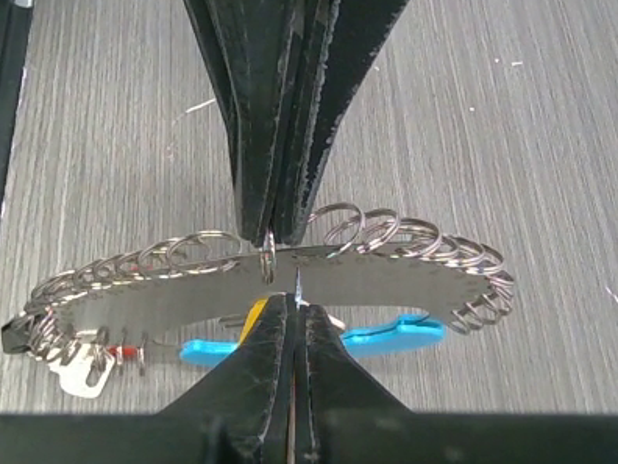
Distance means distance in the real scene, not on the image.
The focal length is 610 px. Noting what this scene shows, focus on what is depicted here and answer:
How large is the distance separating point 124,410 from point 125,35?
0.219m

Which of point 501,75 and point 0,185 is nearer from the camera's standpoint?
point 0,185

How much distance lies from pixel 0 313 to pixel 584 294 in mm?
340

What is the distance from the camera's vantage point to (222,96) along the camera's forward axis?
0.501 feet

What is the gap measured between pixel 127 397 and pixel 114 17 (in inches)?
8.88

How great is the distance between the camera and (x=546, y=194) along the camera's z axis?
0.416 metres

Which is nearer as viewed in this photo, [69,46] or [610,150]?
[69,46]

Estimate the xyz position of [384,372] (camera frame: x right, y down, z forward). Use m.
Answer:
(0.041, 0.076, 0.330)

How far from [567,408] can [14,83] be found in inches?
14.29

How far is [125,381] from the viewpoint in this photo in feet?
0.948

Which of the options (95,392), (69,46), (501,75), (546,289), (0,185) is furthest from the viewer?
(501,75)

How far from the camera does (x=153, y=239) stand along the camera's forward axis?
322mm

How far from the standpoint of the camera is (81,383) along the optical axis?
0.279 m

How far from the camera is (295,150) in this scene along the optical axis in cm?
13.3

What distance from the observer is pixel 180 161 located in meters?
0.344

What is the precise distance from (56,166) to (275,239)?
8.35 inches

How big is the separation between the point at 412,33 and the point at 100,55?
0.706 ft

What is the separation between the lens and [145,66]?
1.189 ft

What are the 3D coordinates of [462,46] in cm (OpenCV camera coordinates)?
(11.2, -13.5, 44.9)

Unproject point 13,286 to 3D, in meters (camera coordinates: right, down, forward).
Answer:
(-0.142, 0.026, 0.291)

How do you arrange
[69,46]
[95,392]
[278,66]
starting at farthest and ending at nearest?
1. [69,46]
2. [95,392]
3. [278,66]

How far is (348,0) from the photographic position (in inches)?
4.30

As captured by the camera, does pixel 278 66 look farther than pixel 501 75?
No
